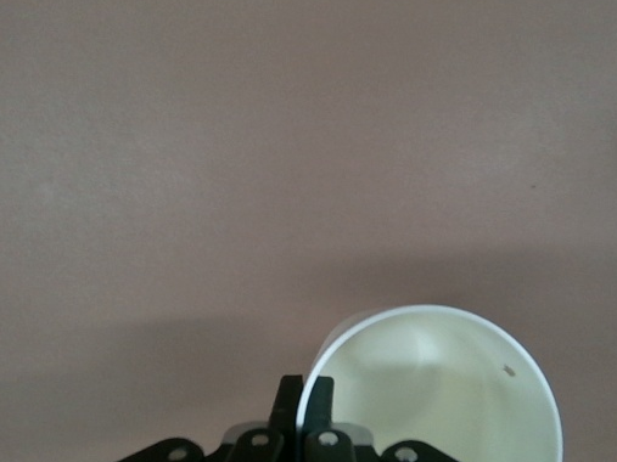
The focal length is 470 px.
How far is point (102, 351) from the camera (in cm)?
31.6
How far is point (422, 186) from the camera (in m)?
0.341
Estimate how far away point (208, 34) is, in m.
0.317
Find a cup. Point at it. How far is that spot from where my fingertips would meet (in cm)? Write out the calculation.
Where the fingertips would meet: at (305, 420), depth ≈ 16.4 cm
Cup: at (430, 373), depth ≈ 20.2 cm
Forward = object depth - fingertip depth = 20.2 - 16.4 = 3.8 cm
Right of the fingertips ≈ 5.1 cm
Down from the fingertips ≈ -0.6 cm
Total distance = √(forward² + right² + down²) = √(3.8² + 5.1² + (-0.6)²) = 6.4 cm
